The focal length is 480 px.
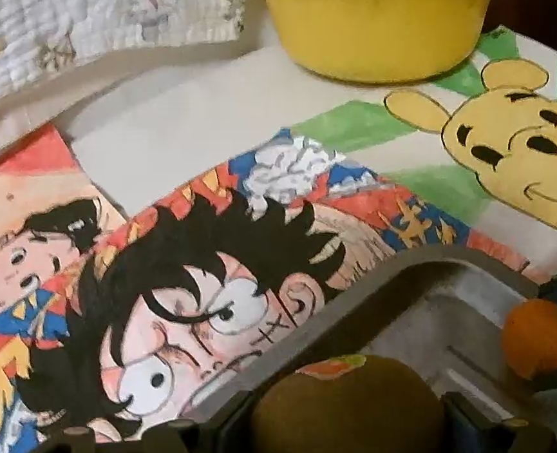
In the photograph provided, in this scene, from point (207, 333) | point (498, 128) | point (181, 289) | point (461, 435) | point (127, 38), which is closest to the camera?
point (461, 435)

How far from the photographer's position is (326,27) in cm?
32.1

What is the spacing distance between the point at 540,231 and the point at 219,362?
180mm

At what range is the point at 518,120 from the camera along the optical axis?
31.6 cm

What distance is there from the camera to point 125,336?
225 millimetres

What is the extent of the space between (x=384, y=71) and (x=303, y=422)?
0.948 feet

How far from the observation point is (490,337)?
0.19 meters

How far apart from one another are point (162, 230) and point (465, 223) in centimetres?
17.1

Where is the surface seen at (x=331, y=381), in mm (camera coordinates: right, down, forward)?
(15, 43, 128)

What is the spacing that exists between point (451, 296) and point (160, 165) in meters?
0.22

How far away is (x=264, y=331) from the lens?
215 millimetres

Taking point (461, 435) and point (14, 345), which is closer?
point (461, 435)

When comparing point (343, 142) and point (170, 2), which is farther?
point (170, 2)

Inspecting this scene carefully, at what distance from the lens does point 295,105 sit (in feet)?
1.19

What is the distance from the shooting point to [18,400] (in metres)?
0.21

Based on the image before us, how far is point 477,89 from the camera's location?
350 mm

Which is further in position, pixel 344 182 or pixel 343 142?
pixel 343 142

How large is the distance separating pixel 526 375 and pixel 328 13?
26.3 cm

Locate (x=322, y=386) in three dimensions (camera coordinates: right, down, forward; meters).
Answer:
(0.012, 0.044, 0.127)

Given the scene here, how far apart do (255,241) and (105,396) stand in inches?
4.47

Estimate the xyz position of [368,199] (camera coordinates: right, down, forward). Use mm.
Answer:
(50, -15, 264)

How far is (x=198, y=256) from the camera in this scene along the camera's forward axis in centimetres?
25.6

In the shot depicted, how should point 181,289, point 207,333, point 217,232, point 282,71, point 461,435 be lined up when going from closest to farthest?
point 461,435
point 207,333
point 181,289
point 217,232
point 282,71
